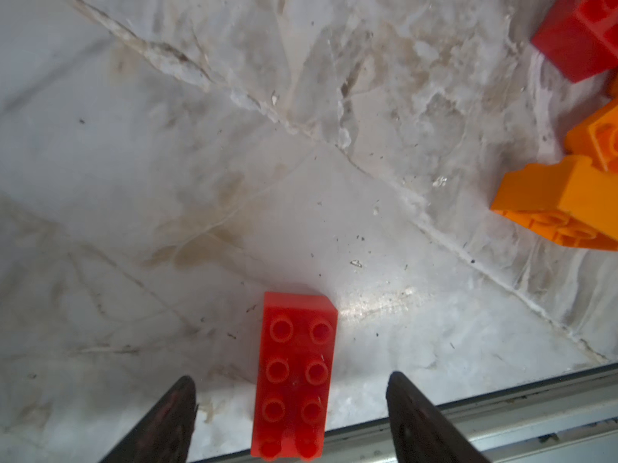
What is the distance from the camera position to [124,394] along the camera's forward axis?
11.4 centimetres

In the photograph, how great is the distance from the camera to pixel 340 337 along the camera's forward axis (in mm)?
131

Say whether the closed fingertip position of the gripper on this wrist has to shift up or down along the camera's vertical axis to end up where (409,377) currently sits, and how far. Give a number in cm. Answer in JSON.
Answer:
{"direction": "down", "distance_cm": 1.8}

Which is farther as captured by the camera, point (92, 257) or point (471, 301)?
point (471, 301)

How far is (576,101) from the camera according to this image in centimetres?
14.5

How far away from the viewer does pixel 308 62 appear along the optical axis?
0.396 feet

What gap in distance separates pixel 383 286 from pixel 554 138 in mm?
112

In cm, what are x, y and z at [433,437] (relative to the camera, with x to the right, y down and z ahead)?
(3.1, 4.8, 6.5)

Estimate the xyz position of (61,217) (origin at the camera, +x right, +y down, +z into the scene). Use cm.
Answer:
(-10.8, -0.6, 10.6)

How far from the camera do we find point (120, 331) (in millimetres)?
112

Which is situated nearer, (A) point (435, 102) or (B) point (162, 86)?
(B) point (162, 86)

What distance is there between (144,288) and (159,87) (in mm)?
84

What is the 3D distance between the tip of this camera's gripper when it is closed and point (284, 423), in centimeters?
2.6

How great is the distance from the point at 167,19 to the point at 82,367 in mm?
150

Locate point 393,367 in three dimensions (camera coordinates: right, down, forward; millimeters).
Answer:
(44, 67, 137)

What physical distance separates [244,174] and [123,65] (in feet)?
0.214

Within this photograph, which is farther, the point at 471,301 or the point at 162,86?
the point at 471,301

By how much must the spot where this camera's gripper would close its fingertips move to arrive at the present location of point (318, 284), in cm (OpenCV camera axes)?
(1.2, -3.0, 3.6)

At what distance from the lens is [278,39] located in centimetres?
11.8

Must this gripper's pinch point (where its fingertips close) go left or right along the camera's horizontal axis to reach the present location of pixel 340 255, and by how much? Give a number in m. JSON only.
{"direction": "right", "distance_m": 0.023}

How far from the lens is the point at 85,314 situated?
110 millimetres

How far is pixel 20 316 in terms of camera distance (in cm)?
10.5

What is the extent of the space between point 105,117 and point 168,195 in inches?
1.56

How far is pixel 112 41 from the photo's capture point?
106 mm

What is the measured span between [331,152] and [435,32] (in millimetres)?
71
